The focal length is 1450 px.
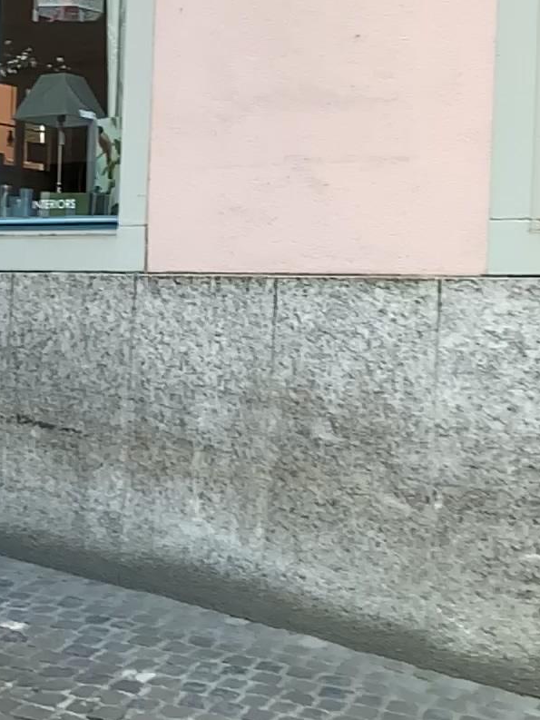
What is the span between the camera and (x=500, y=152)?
4582mm

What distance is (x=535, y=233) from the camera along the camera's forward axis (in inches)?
180

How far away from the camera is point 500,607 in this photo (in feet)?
14.8

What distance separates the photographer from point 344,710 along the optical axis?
4.16m

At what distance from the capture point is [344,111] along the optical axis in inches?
193

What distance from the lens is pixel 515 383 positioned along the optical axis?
4528mm

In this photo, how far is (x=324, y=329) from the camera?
4.87 m

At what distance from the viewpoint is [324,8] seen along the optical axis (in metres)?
4.92
